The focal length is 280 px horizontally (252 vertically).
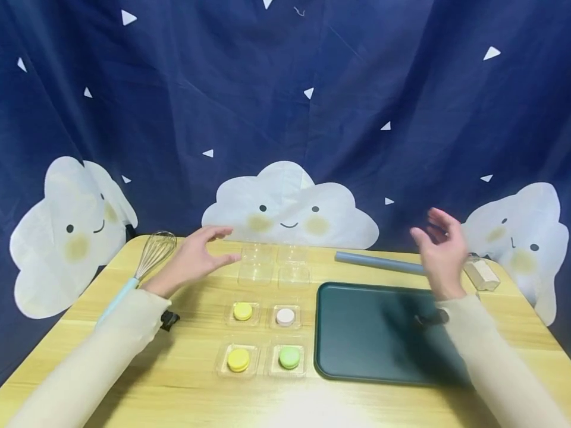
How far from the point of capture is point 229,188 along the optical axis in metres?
0.692

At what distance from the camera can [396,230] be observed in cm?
71.4

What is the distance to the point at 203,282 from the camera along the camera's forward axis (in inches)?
25.60

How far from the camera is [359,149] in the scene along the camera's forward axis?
0.588m

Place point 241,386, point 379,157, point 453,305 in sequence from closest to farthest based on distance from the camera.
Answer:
point 453,305 < point 241,386 < point 379,157

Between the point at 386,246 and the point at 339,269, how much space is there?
16.0cm

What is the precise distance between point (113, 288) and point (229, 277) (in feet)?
0.779

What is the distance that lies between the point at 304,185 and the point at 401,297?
1.177 feet

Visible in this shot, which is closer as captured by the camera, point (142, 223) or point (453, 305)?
point (453, 305)

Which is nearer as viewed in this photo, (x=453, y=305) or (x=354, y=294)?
(x=453, y=305)

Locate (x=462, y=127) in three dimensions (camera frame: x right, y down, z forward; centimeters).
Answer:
(35.8, -19.5, 53.5)

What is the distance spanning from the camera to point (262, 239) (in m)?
0.750

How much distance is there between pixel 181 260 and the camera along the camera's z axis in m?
0.470

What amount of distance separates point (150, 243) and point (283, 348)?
1.385 feet

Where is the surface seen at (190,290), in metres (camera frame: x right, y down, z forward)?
(-0.204, 0.184, 0.624)

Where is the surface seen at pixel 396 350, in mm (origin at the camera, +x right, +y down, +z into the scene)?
(211, 288, 513)

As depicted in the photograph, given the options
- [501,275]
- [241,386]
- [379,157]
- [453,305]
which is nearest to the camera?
[453,305]

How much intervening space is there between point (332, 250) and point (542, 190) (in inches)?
20.45

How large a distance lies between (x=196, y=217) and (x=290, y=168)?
11.45 inches

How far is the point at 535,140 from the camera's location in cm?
52.9

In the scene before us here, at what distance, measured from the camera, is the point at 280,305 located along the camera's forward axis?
600 mm

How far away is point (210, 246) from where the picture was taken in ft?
2.466

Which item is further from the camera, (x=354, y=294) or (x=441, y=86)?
(x=354, y=294)
